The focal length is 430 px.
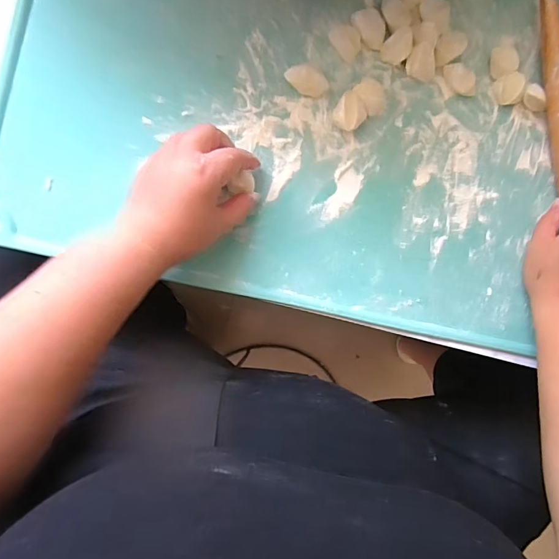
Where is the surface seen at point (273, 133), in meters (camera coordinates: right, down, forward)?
(-0.001, -0.129, 0.403)

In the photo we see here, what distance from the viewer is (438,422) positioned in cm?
44.8

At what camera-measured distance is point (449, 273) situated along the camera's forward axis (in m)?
0.394

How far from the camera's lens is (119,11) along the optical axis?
1.384 ft

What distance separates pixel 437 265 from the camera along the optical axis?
395mm

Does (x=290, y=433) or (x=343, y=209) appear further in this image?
(x=343, y=209)

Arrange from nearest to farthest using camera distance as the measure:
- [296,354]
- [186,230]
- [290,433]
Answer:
[290,433] → [186,230] → [296,354]

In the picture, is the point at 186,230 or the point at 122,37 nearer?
the point at 186,230

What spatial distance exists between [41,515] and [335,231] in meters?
0.292

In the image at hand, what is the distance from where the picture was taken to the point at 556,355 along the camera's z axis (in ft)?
1.079

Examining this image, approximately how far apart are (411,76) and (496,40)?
0.101m

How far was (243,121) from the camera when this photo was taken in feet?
1.327

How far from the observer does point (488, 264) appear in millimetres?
396

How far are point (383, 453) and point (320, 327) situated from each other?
0.671 m

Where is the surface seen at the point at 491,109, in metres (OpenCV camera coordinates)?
(0.210, -0.167, 0.410)

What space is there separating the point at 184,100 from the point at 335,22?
15.7 centimetres

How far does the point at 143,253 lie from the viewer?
0.320m

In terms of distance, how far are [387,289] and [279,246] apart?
107 millimetres

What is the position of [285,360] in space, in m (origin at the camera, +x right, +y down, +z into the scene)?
(0.020, 0.180, 0.938)

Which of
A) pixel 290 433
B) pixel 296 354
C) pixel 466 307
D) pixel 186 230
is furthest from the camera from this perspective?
pixel 296 354

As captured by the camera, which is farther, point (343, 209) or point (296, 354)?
point (296, 354)

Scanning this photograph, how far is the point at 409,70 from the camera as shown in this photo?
40.3cm

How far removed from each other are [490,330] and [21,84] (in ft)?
1.516
